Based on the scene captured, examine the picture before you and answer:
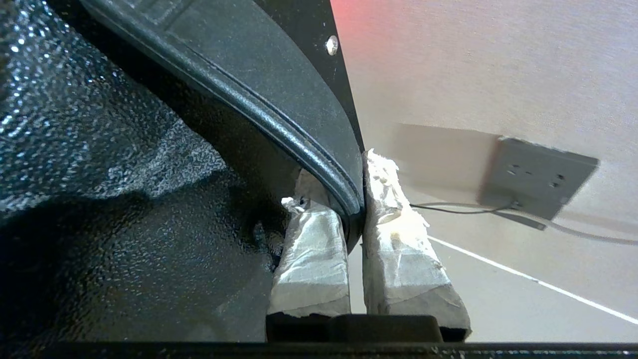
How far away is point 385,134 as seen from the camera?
439 millimetres

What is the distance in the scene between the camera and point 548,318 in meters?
0.58
